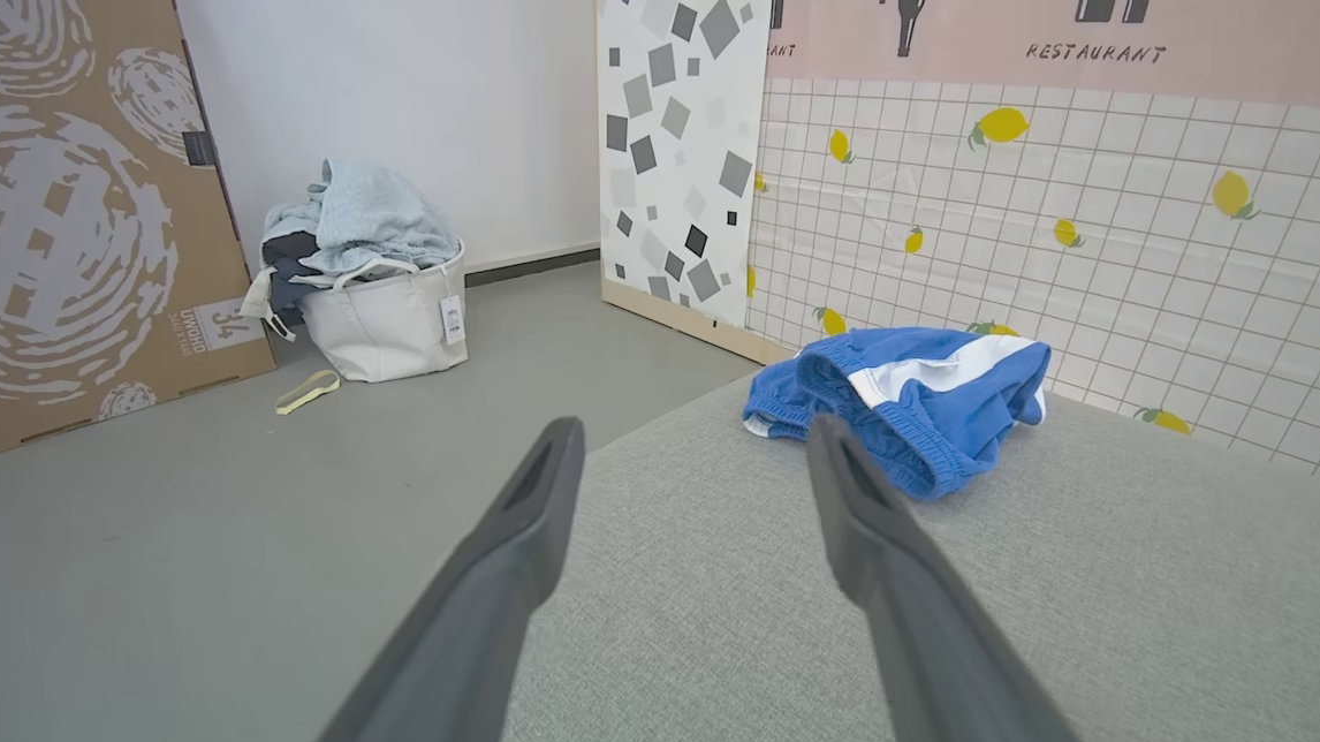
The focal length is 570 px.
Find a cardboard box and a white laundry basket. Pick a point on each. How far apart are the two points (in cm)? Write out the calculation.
Cardboard box: at (92, 274), depth ≈ 106.7 cm
White laundry basket: at (374, 320), depth ≈ 124.8 cm
Offset across the image ≈ 48.4 cm
Depth offset = 124.8 - 106.7 = 18.1 cm
Total distance = sqrt(offset across the image^2 + depth offset^2) = sqrt(48.4^2 + 18.1^2) = 51.7 cm
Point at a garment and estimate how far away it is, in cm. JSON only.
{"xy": [932, 390], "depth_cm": 38.6}
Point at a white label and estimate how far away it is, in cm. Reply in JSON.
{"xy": [450, 309], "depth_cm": 133.2}
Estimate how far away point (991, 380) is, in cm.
37.6
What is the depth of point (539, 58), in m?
1.749
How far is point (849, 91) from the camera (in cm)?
103.4
